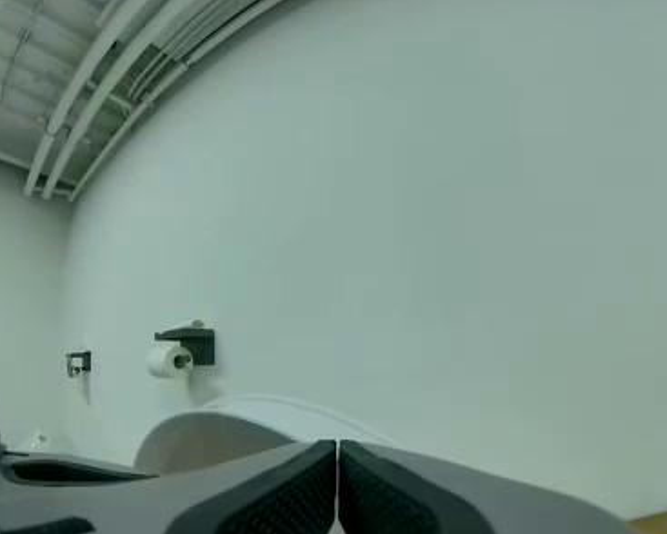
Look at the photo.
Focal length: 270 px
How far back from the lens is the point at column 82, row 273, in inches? 57.2 inches
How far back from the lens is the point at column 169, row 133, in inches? 46.6 inches
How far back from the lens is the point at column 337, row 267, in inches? 22.7 inches
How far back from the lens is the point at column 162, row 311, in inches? 33.6 inches
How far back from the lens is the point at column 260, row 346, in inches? 24.4 inches
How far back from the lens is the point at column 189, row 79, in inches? 50.7 inches
